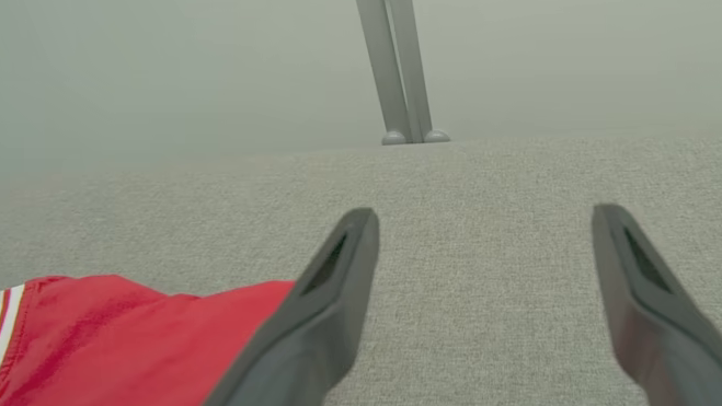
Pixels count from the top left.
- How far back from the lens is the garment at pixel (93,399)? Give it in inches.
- 11.9 inches
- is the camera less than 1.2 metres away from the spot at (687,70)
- yes
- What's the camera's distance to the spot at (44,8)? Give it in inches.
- 35.2 inches
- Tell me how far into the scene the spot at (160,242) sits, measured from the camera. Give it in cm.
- 45.6 centimetres
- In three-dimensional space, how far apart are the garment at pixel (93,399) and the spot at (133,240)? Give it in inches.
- 7.3 inches
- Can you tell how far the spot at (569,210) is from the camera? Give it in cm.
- 37.3 centimetres
